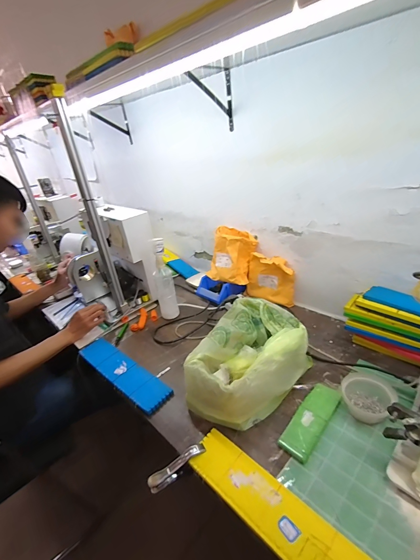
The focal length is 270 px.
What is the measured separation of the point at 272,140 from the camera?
2.535ft

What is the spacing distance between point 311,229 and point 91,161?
4.180 feet

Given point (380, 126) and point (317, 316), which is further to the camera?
point (317, 316)

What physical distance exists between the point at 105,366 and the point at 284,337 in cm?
49.4

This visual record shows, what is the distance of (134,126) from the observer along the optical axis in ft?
3.90

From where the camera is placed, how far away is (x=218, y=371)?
66.4 centimetres

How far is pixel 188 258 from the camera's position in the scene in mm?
1304

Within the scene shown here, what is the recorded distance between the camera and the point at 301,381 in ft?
2.19

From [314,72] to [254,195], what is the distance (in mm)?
340

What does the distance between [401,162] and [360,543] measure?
0.70m

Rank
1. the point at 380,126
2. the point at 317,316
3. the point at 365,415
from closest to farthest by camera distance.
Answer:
the point at 365,415, the point at 380,126, the point at 317,316

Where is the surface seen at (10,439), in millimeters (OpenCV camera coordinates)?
(-533, 425, 732)

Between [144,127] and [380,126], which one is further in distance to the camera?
[144,127]

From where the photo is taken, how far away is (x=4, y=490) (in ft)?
2.40

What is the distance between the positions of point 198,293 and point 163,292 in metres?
0.16

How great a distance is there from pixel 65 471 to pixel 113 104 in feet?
5.03

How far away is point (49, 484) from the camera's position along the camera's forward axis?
3.544 feet

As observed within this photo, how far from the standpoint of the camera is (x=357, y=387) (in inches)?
23.90

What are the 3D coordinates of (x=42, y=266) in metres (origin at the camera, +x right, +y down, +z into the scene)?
(-0.846, -0.067, 1.392)

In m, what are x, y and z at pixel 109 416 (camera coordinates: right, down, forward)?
(-0.490, 0.662, 1.336)

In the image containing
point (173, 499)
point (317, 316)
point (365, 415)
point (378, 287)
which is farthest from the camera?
point (173, 499)

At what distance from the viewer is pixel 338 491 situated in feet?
1.51

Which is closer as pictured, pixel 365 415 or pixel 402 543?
pixel 402 543
